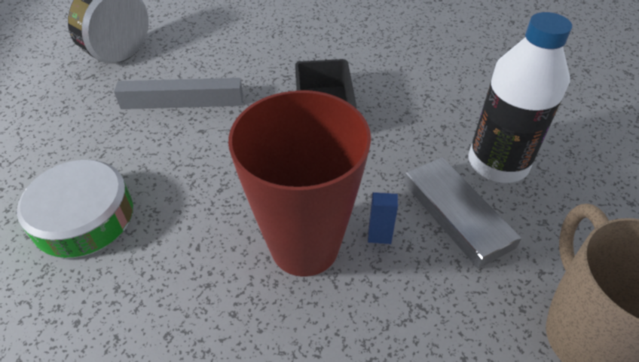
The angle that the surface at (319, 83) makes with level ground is 90 deg.
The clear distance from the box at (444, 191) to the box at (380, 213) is 1.6 inches.
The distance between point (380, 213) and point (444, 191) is 3.1 inches.
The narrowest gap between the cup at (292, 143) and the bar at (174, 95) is 6.3 inches.
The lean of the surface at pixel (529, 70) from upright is 29 deg.
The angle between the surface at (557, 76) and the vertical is 29 deg.
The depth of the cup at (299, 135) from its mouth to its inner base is 4.7 inches.
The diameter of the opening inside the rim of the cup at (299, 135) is 3.4 inches.
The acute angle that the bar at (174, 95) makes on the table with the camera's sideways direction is 2 deg.
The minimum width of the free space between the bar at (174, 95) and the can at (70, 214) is 4.1 inches.
